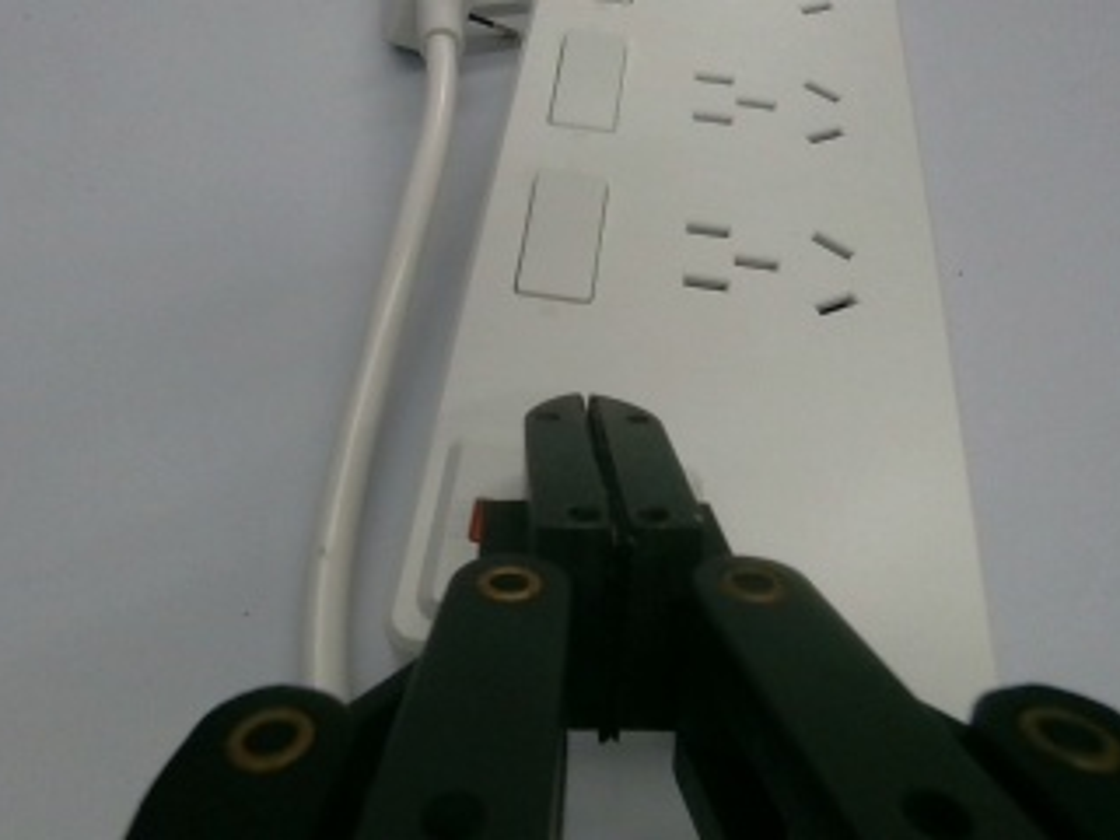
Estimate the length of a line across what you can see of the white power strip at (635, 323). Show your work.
Physical size ≈ 8.4 cm
Edge pixels: (467, 304), (947, 359)
Size in pixels = √((947 − 467)² + (359 − 304)²) = 483 px
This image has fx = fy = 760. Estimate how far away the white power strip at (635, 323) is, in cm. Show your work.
Depth = focal length × physical size / size in pixels = 760 × 8.4 / 483 = 13.2 cm
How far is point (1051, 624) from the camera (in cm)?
13.3
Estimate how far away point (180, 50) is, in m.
0.20
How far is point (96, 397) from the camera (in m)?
0.15
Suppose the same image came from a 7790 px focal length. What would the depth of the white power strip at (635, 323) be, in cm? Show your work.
Depth = focal length × physical size / size in pixels = 7790 × 8.4 / 483 = 135.5 cm
